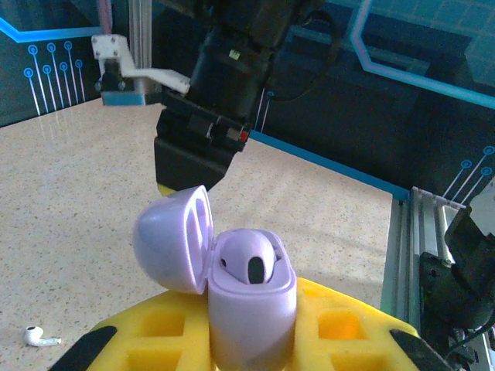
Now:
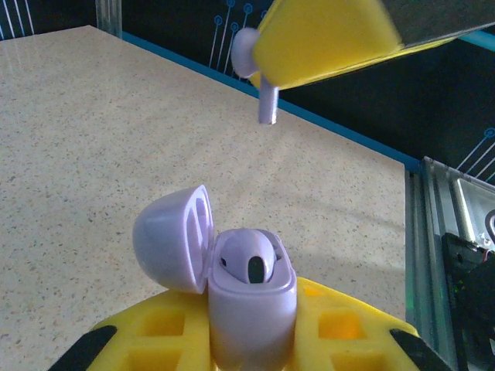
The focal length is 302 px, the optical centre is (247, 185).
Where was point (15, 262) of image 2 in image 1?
[80, 273]
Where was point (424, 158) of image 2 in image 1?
[412, 188]
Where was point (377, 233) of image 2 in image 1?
[361, 253]
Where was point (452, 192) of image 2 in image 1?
[436, 218]
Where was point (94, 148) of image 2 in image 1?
[132, 190]
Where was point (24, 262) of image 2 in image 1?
[86, 274]
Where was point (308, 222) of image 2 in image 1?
[301, 244]
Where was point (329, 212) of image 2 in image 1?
[319, 236]
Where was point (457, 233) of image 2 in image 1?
[435, 253]
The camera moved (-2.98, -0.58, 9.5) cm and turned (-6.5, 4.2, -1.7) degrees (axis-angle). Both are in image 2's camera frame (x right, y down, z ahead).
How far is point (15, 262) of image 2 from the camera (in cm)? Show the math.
In image 1: (80, 273)
Lens distortion: small
Corrected for the turn = (80, 273) rotated by (6.5, -4.2, 1.7) degrees = (53, 235)
Parallax in x = 53 - 15 = 38 px
Pixels from centre = 53 - 247 = -194 px
Depth = (focal length × move right - pixels from centre × move ahead) / parallax = (302 × (-2.98) - (-194) × 9.5) / 38 = (-899.96 - (-1843)) / 38 = 943.04 / 38 = 24.8 cm
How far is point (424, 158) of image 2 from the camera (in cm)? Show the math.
In image 1: (412, 188)
Lens distortion: small
Corrected for the turn = (412, 188) rotated by (6.5, -4.2, 1.7) degrees = (385, 159)
Parallax in x = 385 - 424 = -39 px
Pixels from centre = 385 - 247 = 138 px
Depth = (focal length × move right - pixels from centre × move ahead) / parallax = (302 × (-2.98) - 138 × 9.5) / (-39) = (-899.96 - 1311) / (-39) = -2210.96 / (-39) = 56.7 cm
